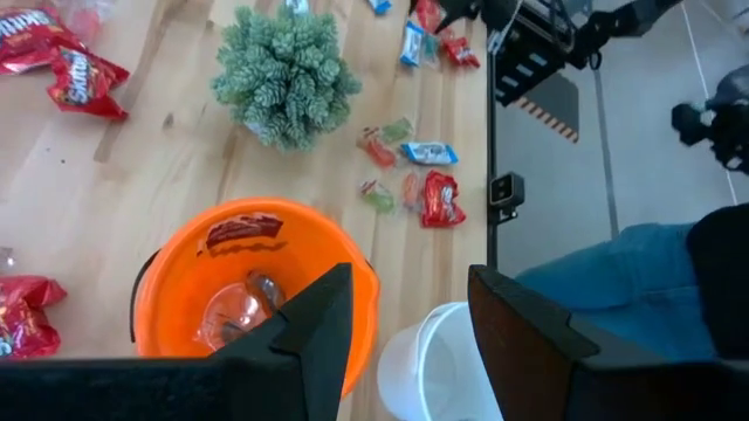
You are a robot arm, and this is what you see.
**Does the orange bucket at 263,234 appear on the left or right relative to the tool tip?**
Left.

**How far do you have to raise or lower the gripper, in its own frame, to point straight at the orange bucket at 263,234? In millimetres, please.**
Down by 75 millimetres.

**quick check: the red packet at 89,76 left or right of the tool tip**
Left.

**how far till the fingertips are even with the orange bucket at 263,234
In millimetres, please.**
209 millimetres.

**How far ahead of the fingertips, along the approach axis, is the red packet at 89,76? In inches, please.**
11.1 inches.

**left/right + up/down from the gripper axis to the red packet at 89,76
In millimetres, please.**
Left by 285 millimetres / up by 57 millimetres.

